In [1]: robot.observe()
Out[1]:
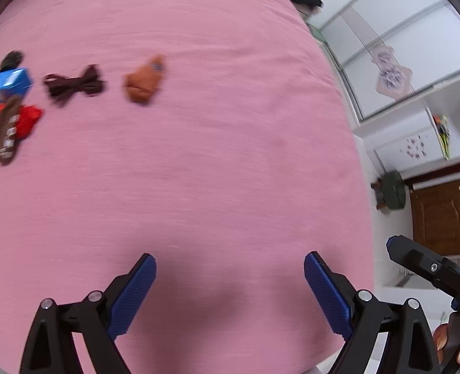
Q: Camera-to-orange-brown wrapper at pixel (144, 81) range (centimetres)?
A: That's 22.4 cm.
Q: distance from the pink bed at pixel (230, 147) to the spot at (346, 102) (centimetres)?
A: The distance is about 161.0 cm.
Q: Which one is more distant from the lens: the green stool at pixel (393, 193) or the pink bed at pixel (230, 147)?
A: The green stool lies farther out.
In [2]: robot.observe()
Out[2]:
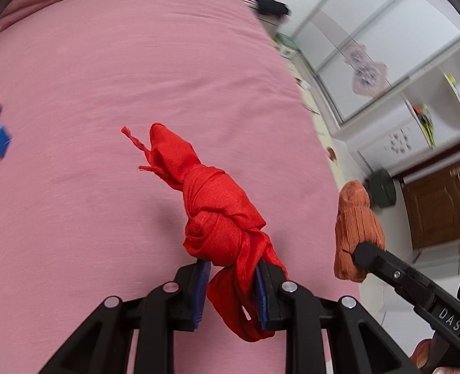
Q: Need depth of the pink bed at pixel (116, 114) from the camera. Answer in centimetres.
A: Maybe 29.5 cm.
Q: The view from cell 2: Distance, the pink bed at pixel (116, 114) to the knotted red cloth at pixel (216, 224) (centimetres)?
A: Around 31.6 cm.
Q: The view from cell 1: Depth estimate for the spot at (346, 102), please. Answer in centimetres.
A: Roughly 136.3 cm from the viewpoint.
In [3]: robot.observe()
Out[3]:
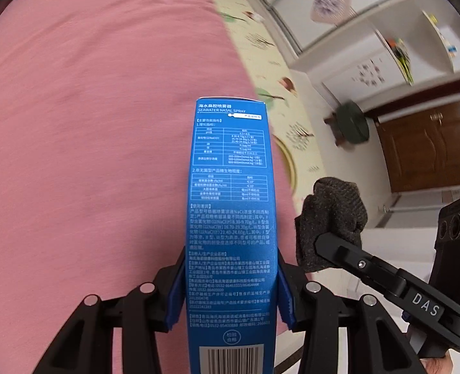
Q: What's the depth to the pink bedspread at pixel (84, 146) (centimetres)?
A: It's 17.9 cm away.
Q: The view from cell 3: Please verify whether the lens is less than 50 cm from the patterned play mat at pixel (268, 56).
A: no
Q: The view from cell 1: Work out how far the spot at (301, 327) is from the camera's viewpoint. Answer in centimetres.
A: Approximately 25.4 cm.
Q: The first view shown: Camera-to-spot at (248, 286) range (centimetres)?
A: 24.3 cm, roughly.
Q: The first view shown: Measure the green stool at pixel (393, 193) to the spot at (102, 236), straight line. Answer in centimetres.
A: Approximately 169.4 cm.
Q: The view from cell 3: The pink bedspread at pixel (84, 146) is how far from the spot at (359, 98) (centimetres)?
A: About 163.8 cm apart.
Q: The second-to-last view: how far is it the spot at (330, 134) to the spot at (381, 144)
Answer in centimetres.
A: 44.5 cm
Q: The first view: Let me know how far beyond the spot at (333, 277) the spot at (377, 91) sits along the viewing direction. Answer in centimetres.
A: 101.7 cm.
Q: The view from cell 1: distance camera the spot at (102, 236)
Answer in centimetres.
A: Looks like 19.3 cm.
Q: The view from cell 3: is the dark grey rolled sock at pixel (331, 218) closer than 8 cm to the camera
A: no
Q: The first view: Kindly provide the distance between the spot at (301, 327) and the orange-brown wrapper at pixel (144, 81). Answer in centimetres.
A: Around 44.6 cm.
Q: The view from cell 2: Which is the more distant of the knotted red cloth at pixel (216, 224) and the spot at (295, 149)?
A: My answer is the spot at (295, 149).
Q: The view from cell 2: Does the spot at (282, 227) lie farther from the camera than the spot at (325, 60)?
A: no
